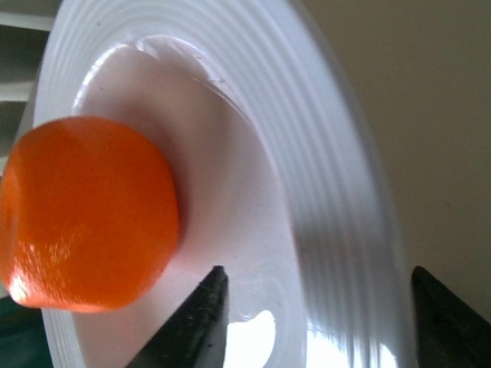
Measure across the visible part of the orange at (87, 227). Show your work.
Real span ≈ 6.8 cm
Edges: (81, 311), (96, 117)
Span in pixels = √((96 − 81)² + (311 − 117)²) = 195 px
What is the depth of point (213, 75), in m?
0.125
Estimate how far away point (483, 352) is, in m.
0.072
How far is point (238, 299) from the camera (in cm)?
15.1
